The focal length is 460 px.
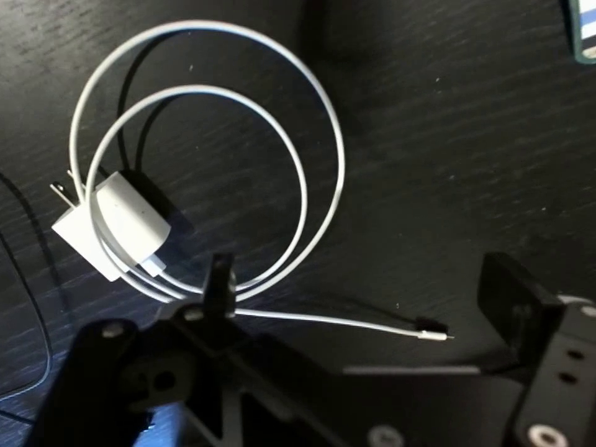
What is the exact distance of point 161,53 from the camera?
8.68 inches

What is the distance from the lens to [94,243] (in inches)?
9.12

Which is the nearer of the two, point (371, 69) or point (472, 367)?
point (371, 69)

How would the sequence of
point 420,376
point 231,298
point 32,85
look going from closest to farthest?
1. point 420,376
2. point 231,298
3. point 32,85

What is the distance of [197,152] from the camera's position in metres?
0.243

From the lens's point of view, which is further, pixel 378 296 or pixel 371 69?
pixel 378 296

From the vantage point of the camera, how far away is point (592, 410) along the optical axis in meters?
0.078

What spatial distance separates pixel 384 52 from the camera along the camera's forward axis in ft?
0.749

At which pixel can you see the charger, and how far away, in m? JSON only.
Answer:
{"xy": [127, 217], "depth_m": 0.230}

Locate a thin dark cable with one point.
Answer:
(13,262)

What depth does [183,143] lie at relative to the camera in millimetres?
240

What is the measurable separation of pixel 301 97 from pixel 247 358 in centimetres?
17.2

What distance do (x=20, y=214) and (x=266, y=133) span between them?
147 mm

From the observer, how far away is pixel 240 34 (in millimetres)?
220

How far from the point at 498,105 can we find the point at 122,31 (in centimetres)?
19.3

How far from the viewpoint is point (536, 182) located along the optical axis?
0.872 feet

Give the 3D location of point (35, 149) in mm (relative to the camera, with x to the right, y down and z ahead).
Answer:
(-140, -40, 236)

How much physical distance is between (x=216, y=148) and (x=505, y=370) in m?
0.249

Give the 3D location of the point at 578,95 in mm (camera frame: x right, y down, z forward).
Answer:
(146, -66, 246)
